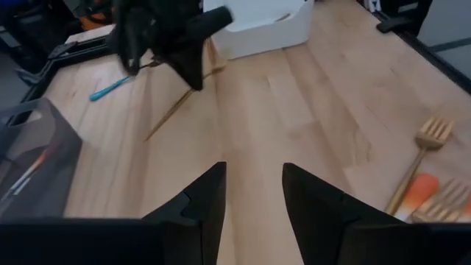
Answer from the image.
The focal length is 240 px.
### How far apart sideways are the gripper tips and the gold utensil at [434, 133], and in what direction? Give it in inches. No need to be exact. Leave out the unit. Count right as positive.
9

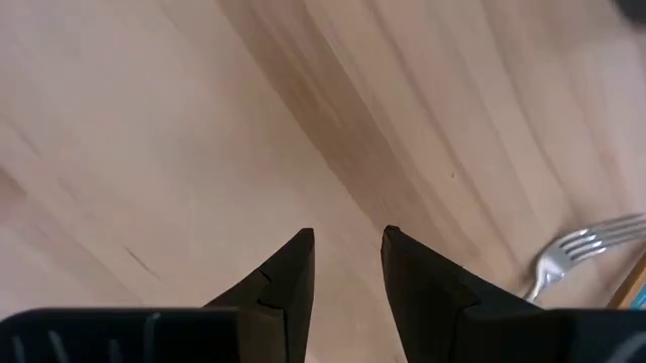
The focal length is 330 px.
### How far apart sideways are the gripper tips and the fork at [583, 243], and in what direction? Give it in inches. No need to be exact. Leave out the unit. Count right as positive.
5

